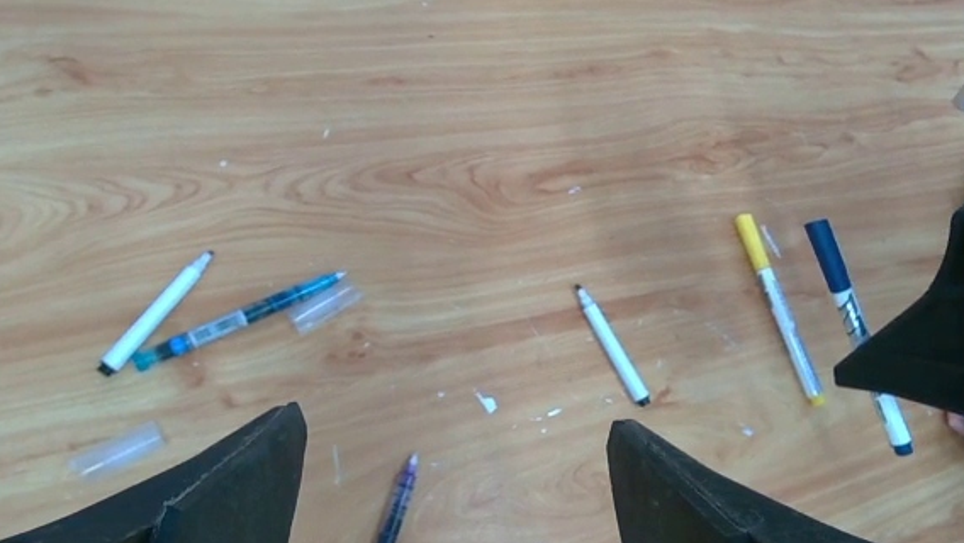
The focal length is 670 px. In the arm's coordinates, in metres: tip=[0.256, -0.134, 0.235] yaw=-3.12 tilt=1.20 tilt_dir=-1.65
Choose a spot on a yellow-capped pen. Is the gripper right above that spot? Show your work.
Yellow-capped pen: pixel (778, 307)
Going straight down, the gripper lands at: (347, 497)
Gap right in the picture ≈ 0.283 m
Gap up in the picture ≈ 0.140 m
Picture right, in the arm's axes = (cos(yaw), sin(yaw)) = (cos(-3.12), sin(-3.12)) = (-1.000, -0.022)
Picture up, in the arm's axes = (-sin(yaw), cos(yaw)) = (0.022, -1.000)
Move = gap right * picture right + gap up * picture up = 0.283 * (-1.000, -0.022) + 0.140 * (0.022, -1.000) = (-0.280, -0.146) m
Target = tip + move = (0.256, -0.134) + (-0.280, -0.146) = (-0.024, -0.280) m
Length of the move = sqrt((-0.280)^2 + (-0.146)^2) = 0.316 m
Lined up (within 0.02 m)? 0.316 >= 0.02, so no
